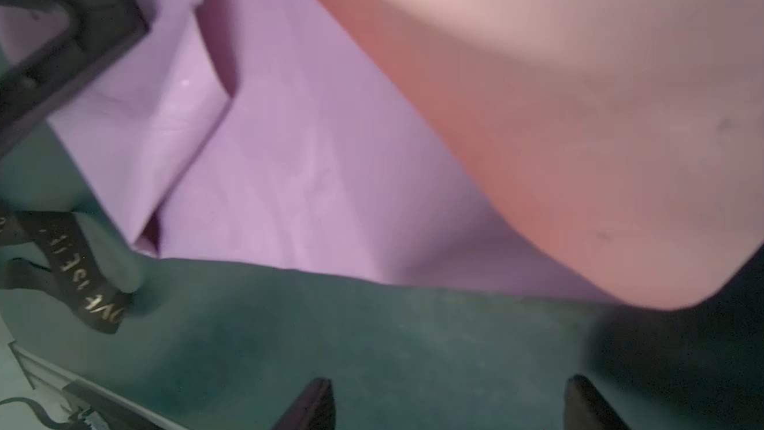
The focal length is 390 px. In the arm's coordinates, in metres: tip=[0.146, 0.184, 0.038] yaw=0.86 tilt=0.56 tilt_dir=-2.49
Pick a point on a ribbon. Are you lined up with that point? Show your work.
Ribbon: pixel (73, 280)
Where the gripper would land: (482, 329)
Error right in the picture: about -0.272 m
Error up in the picture: about -0.064 m (measured in the arm's xy plane; from this camera angle, the point appears above the landing spot)
Picture right, in the arm's axes = (cos(yaw), sin(yaw)) = (cos(0.86), sin(0.86)) = (0.652, 0.758)
Picture up, in the arm's axes = (-sin(yaw), cos(yaw)) = (-0.758, 0.652)
Move = error right * picture right + error up * picture up = -0.272 * (0.652, 0.758) + (-0.064) * (-0.758, 0.652) = (-0.129, -0.248) m
Target = tip + move = (0.146, 0.184) + (-0.129, -0.248) = (0.017, -0.064) m
Length of the move = sqrt((-0.129)^2 + (-0.248)^2) = 0.280 m
Lined up (within 0.02 m)? 0.280 >= 0.02, so no
